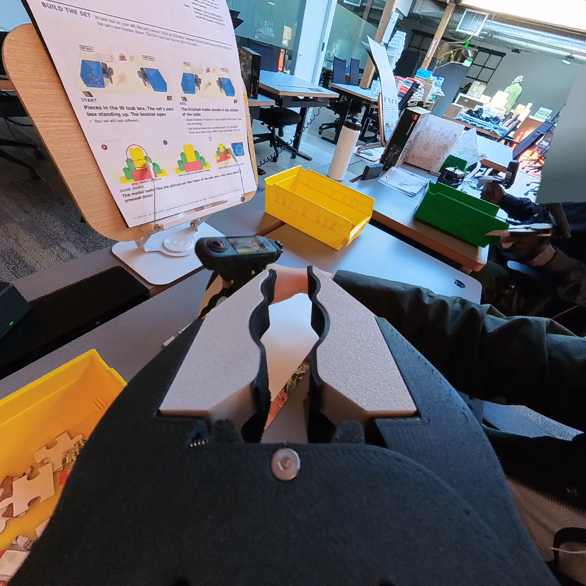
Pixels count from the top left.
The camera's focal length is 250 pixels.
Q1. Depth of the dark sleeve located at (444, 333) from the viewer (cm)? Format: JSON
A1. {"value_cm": 35.5}

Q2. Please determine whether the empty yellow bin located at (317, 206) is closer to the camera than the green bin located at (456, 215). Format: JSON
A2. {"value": true}

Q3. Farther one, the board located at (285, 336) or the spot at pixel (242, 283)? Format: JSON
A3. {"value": "board located at (285, 336)"}

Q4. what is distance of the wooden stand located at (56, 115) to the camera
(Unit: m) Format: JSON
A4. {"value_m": 0.283}

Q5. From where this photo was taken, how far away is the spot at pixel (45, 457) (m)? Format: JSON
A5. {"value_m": 0.279}

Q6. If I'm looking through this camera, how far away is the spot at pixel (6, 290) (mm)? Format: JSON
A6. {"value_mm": 351}

